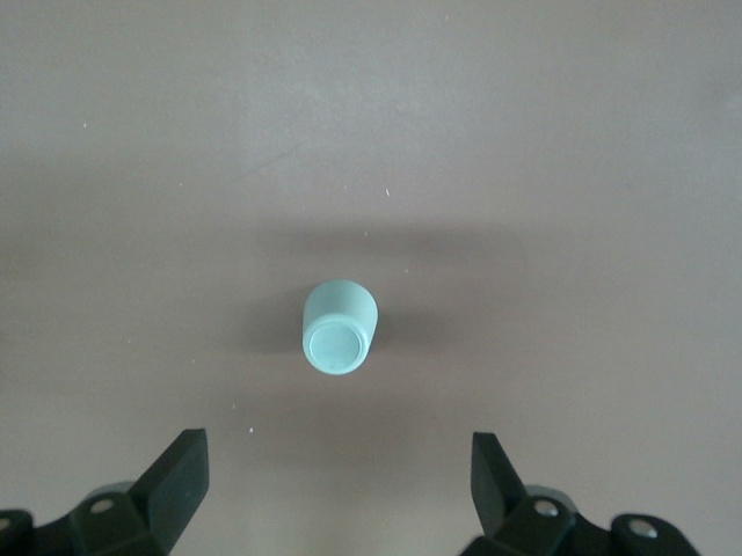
end effector lateral offset to the pale mint plastic cup at <341, 312>: Left: 1.5 centimeters.
the pale mint plastic cup at <341, 312> above/below tool axis (wrist cam): Up: 0.6 centimeters.
